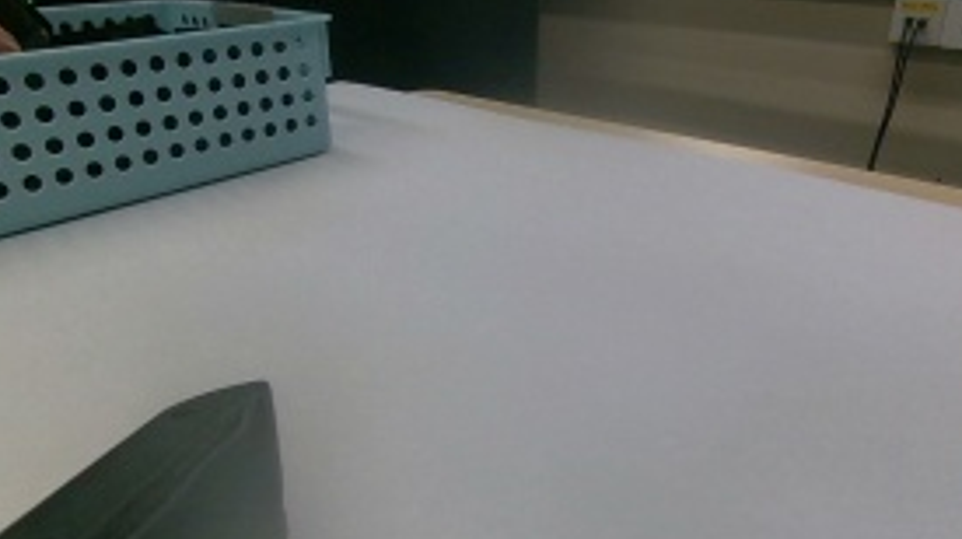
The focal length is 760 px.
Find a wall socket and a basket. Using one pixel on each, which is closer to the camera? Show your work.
Wall socket: at (946, 22), depth ~ 126.9 cm
Basket: at (50, 113), depth ~ 37.0 cm
Comparison: 37.0 < 126.9
Closer to the camera: basket
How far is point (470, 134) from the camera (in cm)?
53.7
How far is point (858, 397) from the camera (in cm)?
25.9
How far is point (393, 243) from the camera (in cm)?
37.1
